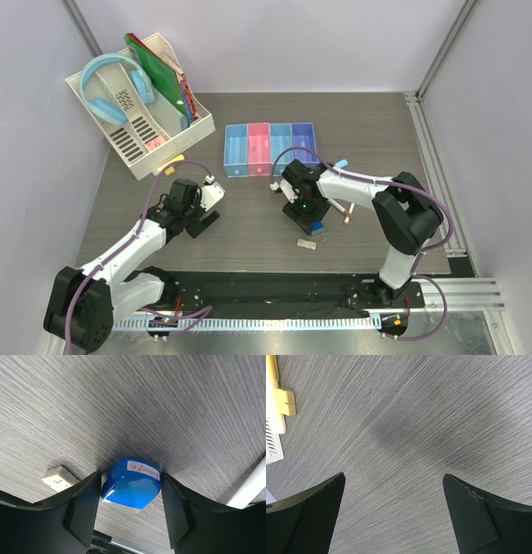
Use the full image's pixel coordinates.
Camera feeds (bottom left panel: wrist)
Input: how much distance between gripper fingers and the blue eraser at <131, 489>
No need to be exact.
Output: Roughly 2cm.
